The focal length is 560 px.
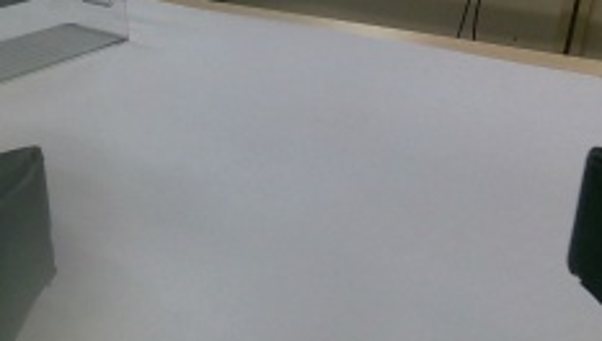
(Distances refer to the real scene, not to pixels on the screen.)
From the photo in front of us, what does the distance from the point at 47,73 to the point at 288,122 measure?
0.692 feet

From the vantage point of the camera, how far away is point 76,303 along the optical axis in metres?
0.213

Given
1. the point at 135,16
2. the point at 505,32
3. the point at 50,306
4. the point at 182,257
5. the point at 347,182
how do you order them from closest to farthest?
the point at 50,306 → the point at 182,257 → the point at 347,182 → the point at 135,16 → the point at 505,32

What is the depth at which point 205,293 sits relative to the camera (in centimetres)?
22.0

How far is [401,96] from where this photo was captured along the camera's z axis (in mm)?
380

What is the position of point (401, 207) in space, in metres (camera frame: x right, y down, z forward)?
(0.046, 0.017, 0.269)

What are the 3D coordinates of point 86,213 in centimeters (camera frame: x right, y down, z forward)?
(-10.3, 2.0, 26.5)

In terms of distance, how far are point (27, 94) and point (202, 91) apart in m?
0.128

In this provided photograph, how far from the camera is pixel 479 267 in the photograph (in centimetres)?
23.4

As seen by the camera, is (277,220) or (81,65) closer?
(277,220)

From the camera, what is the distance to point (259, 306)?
214mm

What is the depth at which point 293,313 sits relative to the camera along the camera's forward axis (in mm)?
211

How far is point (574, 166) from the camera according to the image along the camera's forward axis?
30.1 cm

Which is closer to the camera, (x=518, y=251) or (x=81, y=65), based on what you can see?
(x=518, y=251)

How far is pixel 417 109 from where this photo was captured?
362 mm

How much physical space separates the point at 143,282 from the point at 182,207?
0.052m

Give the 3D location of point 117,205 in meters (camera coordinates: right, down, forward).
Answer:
(-0.090, 0.017, 0.271)

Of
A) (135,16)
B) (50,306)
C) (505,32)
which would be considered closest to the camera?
(50,306)

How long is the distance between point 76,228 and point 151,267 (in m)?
0.049

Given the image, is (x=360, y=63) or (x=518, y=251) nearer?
(x=518, y=251)

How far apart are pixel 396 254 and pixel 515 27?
4.779 feet

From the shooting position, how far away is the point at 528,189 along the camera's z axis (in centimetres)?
28.2

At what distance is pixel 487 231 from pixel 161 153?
0.573 ft
